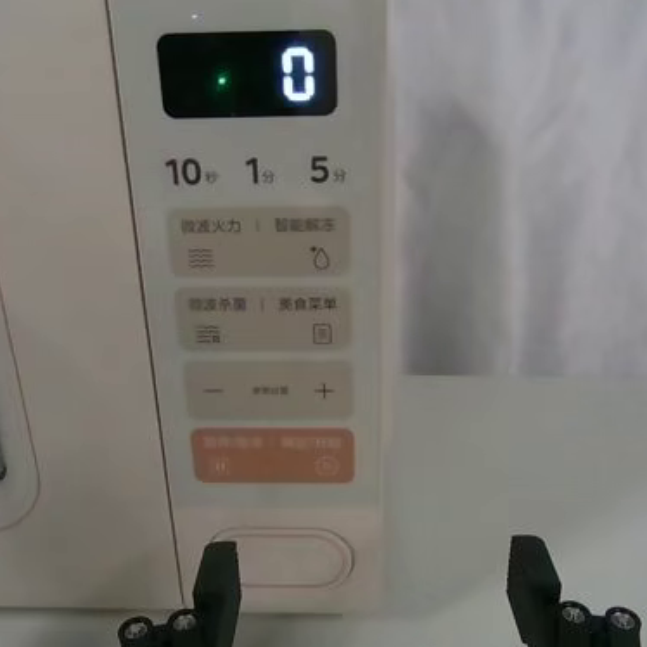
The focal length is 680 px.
Based on this photo, what's the distance between the button at 289,559 and the control panel at 256,260 (cm)?
11.9 cm
How long does the orange key at 274,457 measure from end to end (cm)?
5.8 cm
I want to know how far the orange key at 274,457 is from the camera. Use cm.
24.6 cm
